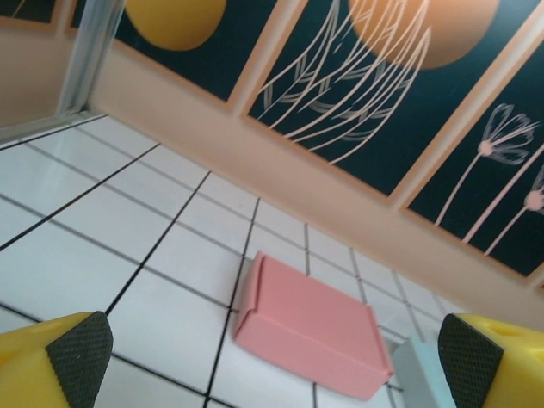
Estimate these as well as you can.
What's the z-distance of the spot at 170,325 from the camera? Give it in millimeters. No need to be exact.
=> Roughly 296 mm from the viewpoint.
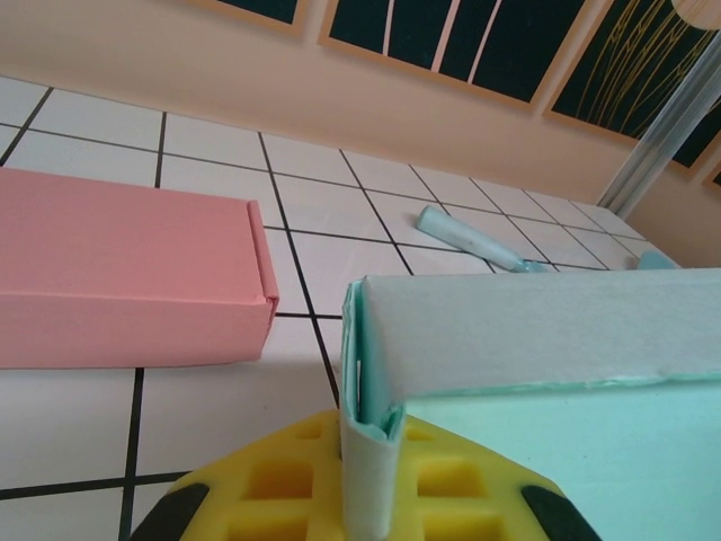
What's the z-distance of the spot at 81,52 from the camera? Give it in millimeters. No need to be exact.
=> Roughly 442 mm from the viewpoint.
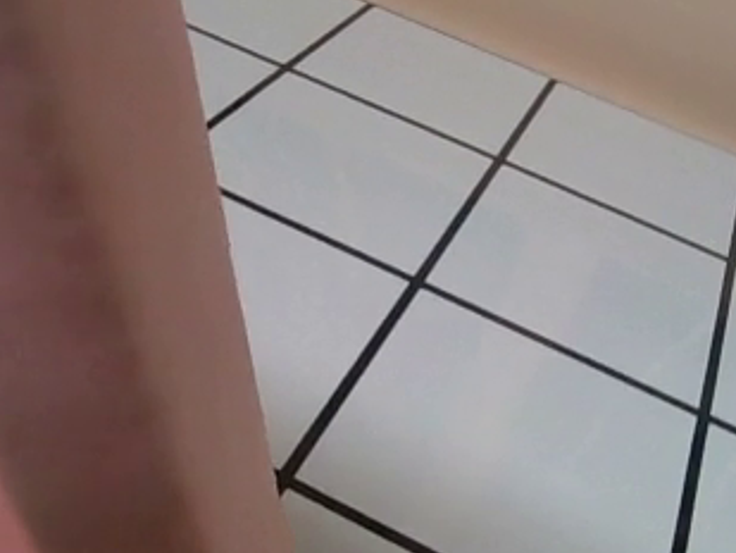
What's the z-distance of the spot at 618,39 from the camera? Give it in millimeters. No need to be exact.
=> Roughly 482 mm from the viewpoint.
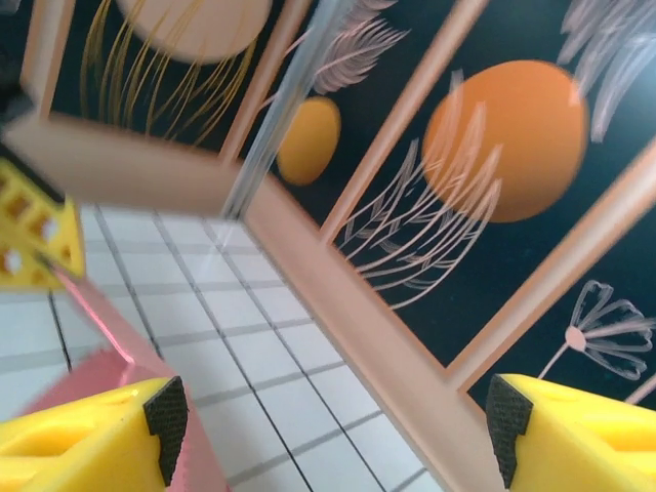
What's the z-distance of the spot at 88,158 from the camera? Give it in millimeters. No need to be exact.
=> Roughly 691 mm from the viewpoint.
